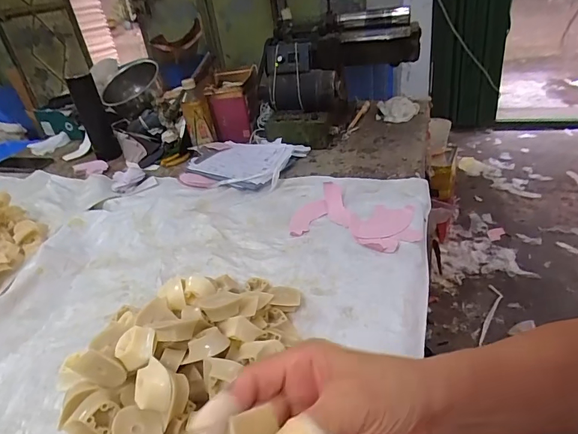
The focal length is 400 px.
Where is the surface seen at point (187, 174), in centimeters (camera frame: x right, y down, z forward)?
(-22.6, -9.5, 88.8)

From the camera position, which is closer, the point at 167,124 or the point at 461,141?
the point at 167,124

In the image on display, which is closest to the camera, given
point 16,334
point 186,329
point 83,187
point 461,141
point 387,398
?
point 387,398

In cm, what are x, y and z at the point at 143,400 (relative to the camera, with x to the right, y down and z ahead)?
(-13.2, 16.7, 36.2)

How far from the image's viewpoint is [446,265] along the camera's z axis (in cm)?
155.7

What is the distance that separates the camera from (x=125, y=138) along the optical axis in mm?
1074

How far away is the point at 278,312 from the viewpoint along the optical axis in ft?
1.680

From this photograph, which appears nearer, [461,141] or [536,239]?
[536,239]

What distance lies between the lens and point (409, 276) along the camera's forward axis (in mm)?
559

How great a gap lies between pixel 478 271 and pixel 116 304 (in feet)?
4.419

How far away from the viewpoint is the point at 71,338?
53.7 centimetres

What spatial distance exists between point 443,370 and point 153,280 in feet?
1.560

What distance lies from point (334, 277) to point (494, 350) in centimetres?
30.6

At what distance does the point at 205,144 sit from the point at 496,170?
1.730 meters

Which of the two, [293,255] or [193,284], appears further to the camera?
[293,255]

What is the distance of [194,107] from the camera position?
0.930 meters

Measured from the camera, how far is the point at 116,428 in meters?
0.353

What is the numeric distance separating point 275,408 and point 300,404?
0.58 inches

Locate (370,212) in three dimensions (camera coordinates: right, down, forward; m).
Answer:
(0.142, -0.008, 0.692)

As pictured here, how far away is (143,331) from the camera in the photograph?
1.357ft

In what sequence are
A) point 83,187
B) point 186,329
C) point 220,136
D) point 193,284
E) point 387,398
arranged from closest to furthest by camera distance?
point 387,398
point 186,329
point 193,284
point 83,187
point 220,136

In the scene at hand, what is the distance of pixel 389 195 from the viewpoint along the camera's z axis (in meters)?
0.728

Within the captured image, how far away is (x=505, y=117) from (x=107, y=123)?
7.965 ft
